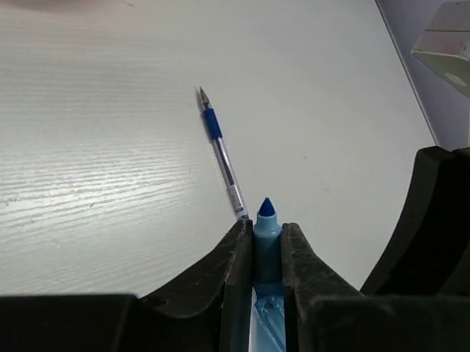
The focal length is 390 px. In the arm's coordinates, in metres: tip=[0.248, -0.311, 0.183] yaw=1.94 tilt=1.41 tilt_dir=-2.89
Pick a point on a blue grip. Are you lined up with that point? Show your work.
Blue grip: pixel (208, 114)
Going straight down, the gripper lands at: (129, 299)
Gap right in the image ~ 0.039 m
Gap up in the image ~ 0.170 m
Image right, in the arm's axes = (cos(yaw), sin(yaw)) = (cos(1.94), sin(1.94)) = (-0.361, 0.933)
Image up, in the arm's axes = (-sin(yaw), cos(yaw)) = (-0.933, -0.361)
Move = gap right * image right + gap up * image up = 0.039 * (-0.361, 0.933) + 0.170 * (-0.933, -0.361) = (-0.173, -0.025) m
Target = tip + move = (0.248, -0.311) + (-0.173, -0.025) = (0.075, -0.336) m
Distance to move = sqrt((-0.173)**2 + (-0.025)**2) = 0.175 m
Lined up (within 0.02 m)? 0.175 >= 0.02, so no
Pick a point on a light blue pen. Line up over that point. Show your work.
Light blue pen: pixel (235, 195)
Going straight down, the gripper lands at: (129, 299)
Gap right in the image ~ 0.076 m
Gap up in the image ~ 0.100 m
Image right, in the arm's axes = (cos(yaw), sin(yaw)) = (cos(1.94), sin(1.94)) = (-0.361, 0.933)
Image up, in the arm's axes = (-sin(yaw), cos(yaw)) = (-0.933, -0.361)
Move = gap right * image right + gap up * image up = 0.076 * (-0.361, 0.933) + 0.100 * (-0.933, -0.361) = (-0.121, 0.035) m
Target = tip + move = (0.248, -0.311) + (-0.121, 0.035) = (0.127, -0.276) m
Distance to move = sqrt((-0.121)**2 + 0.035**2) = 0.126 m
Lined up already (within 0.02 m)? 0.126 >= 0.02, so no
